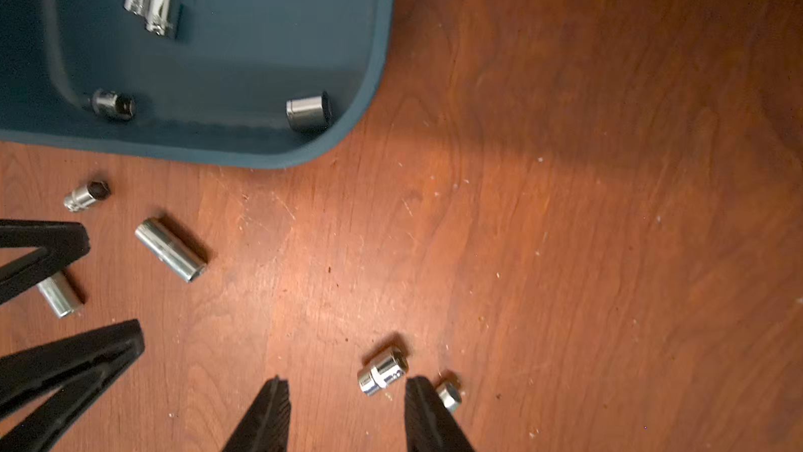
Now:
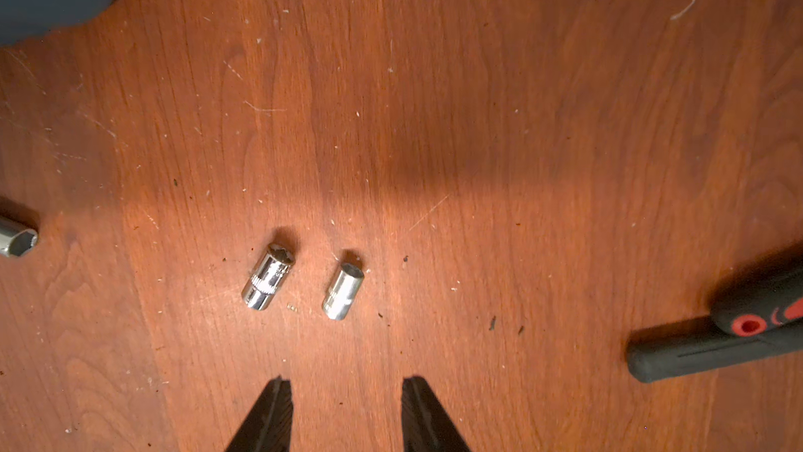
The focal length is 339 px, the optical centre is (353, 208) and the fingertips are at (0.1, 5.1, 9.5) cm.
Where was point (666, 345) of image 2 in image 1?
out of view
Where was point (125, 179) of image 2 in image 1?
[290, 253]
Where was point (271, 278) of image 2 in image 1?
[388, 376]
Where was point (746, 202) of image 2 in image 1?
out of view
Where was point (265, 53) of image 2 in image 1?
[438, 204]
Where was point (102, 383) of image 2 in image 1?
[213, 391]
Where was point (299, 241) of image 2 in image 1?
[413, 349]
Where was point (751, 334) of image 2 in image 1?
out of view
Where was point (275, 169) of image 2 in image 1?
[414, 289]
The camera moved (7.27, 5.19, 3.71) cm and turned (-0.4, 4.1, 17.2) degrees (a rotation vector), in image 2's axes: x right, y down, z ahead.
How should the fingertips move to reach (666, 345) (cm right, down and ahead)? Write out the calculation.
Match in image 1: out of view, so can't triangulate
Estimated depth ≈ 16.7 cm
Right of the camera ≈ 15.5 cm
Down from the camera ≈ 6.3 cm
Offset = (right, down, depth) - fingertips = (15.5, 6.3, 16.7) - (0.1, 5.1, 9.5) = (15.4, 1.2, 7.2) cm
Between the fingers? no
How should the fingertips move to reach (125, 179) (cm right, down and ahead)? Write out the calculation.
Match in image 1: (290, 253)
Lens distortion: small
Corrected for the turn = (290, 253) rotated by (0.4, -4.1, -17.2) degrees = (281, 272)
Disparity in x = 281 - 125 = 156 px
Pixels from centre = 281 - 353 = -72 px
Depth = (focal length · move right - pixels from centre · move ahead) / disparity = (339 · 7.27 - (-72) · 3.71) / 156 = (2464.53 - (-267.12)) / 156 = 2731.65 / 156 = 17.5 cm
Right of the camera = (x - centre x) · depth / focal length = (125 - 353) · 17.5 / 339 = -11.8 cm
Down from the camera = (y - centre y) · depth / focal length = (179 - 208) · 17.5 / 339 = -1.5 cm
Offset = (right, down, depth) - fingertips = (-11.8, -1.5, 17.5) - (0.1, 5.1, 9.5) = (-11.9, -6.6, 8.0) cm
Between the fingers? no
